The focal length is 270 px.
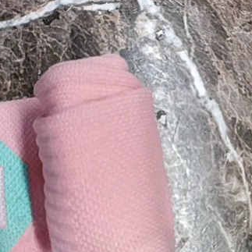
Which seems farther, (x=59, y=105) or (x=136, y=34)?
(x=136, y=34)

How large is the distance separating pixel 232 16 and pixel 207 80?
45 mm

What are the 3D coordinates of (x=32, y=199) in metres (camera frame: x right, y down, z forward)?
(-0.033, 0.026, 0.089)

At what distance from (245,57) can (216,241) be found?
9.6 centimetres

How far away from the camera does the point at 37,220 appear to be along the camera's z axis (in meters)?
0.088

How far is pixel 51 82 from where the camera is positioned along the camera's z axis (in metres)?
0.080

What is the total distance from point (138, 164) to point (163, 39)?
0.230ft

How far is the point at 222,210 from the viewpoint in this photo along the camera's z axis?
0.383 feet

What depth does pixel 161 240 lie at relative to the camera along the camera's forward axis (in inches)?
2.85

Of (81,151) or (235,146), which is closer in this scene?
(81,151)

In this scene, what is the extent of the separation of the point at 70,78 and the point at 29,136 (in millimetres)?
28

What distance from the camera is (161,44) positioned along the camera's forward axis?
0.398 feet

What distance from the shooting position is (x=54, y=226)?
0.074 metres

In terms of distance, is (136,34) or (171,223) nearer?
(171,223)

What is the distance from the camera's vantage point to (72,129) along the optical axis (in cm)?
7.5

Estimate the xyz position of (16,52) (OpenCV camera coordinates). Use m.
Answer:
(-0.048, -0.033, 0.108)

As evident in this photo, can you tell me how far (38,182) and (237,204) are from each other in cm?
9.2

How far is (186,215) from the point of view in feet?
0.371

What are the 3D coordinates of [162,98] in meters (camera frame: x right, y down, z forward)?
(0.016, -0.012, 0.118)

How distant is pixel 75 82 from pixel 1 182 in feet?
0.146

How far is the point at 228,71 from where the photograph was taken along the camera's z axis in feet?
0.416
